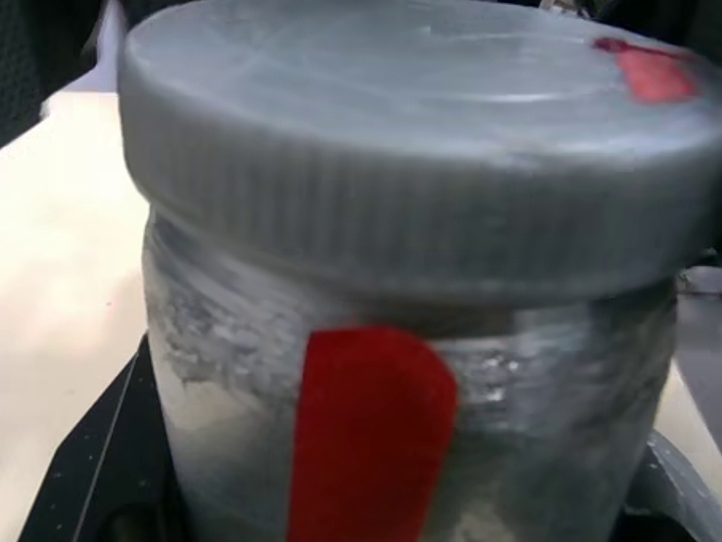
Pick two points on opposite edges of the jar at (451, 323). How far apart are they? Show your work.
Physical size ≈ 5.0 cm
Endpoints: (149, 323), (673, 323)
Size in the image = 673 − 149 = 524 px
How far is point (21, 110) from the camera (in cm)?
6.7
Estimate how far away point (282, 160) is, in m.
0.051
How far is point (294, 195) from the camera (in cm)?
5.1
